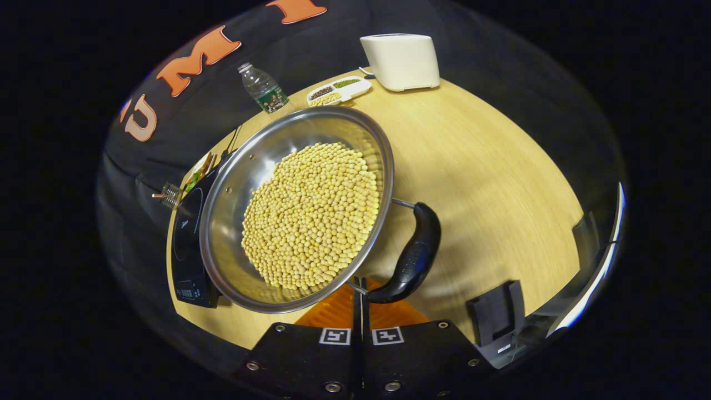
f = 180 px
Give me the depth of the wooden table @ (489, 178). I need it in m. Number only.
0.153
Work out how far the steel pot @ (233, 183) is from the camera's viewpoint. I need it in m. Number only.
0.213
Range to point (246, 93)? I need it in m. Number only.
0.415
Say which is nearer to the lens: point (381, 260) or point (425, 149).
point (381, 260)
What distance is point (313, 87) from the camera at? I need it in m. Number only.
0.423
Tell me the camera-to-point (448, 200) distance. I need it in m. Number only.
0.160
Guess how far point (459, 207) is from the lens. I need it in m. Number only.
0.153
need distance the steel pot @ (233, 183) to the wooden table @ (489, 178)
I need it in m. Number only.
0.329
